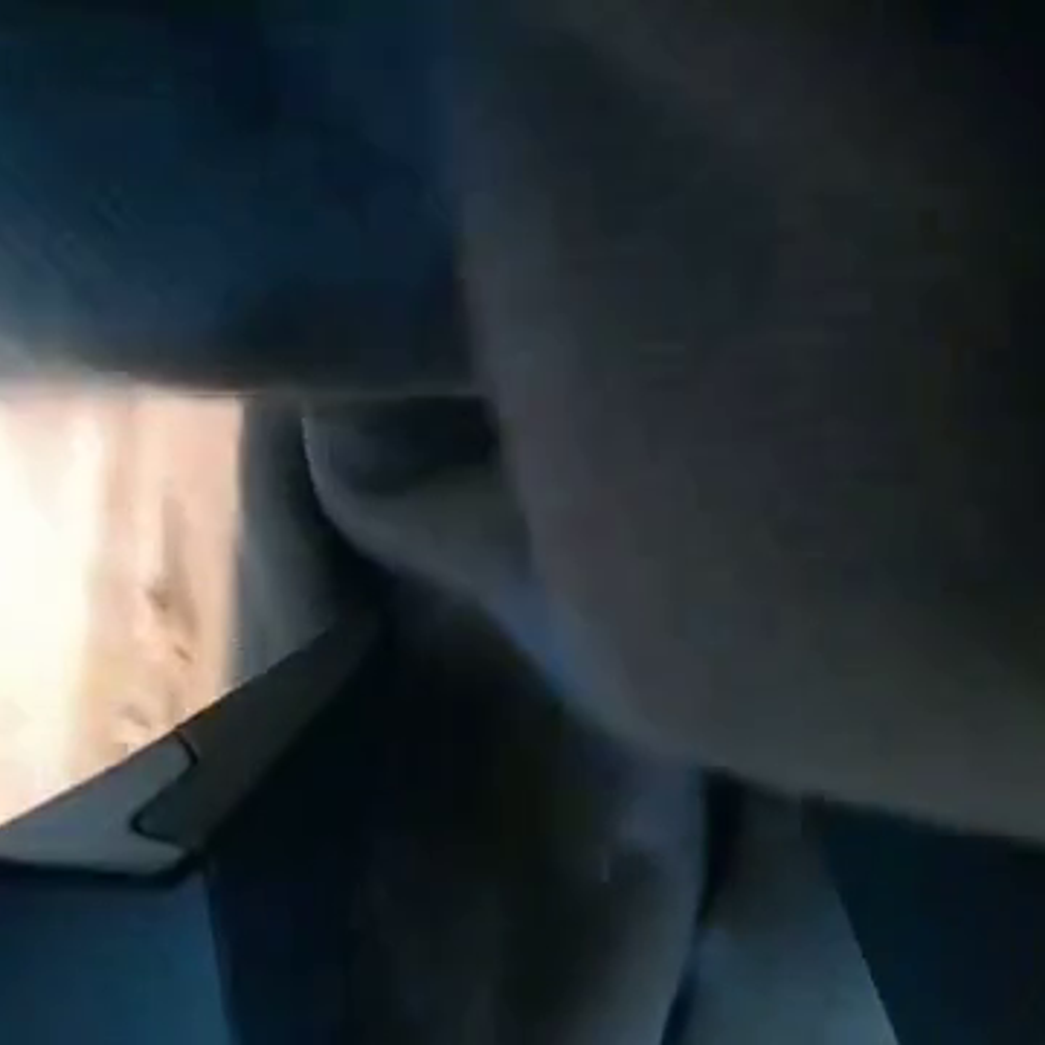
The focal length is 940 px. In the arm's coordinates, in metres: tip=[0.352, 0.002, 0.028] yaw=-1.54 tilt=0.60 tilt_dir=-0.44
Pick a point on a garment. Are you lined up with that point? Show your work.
Garment: pixel (820, 338)
Where the gripper would land, going straight down: (586, 682)
Gap right in the picture ≈ -0.013 m (measured parallel to the ground, though from here the point appears right of the landing spot)
Gap up in the picture ≈ 0.017 m
Picture right, in the arm's axes = (cos(yaw), sin(yaw)) = (cos(-1.54), sin(-1.54)) = (0.031, -1.000)
Picture up, in the arm's axes = (-sin(yaw), cos(yaw)) = (1.000, 0.031)
Move = gap right × picture right + gap up × picture up = -0.013 × (0.031, -1.000) + 0.017 × (1.000, 0.031) = (0.017, 0.014) m
Target = tip + move = (0.352, 0.002) + (0.017, 0.014) = (0.369, 0.016) m
Length of the move = √(0.017² + 0.014²) = 0.022 m
Lined up (within 0.02 m)? 0.022 ≥ 0.02, so no
